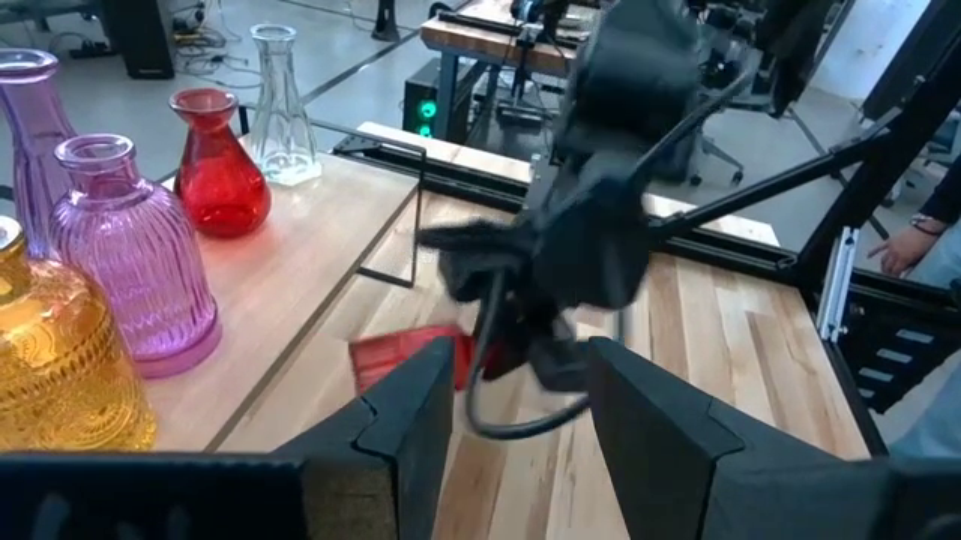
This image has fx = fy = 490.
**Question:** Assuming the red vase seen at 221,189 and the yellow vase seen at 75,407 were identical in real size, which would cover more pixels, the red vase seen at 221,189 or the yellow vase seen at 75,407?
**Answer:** The yellow vase.

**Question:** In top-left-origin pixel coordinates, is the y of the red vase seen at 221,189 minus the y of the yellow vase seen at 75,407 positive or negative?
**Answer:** Negative.

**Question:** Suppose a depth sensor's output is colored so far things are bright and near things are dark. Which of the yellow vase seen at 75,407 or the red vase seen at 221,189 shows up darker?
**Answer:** The yellow vase.

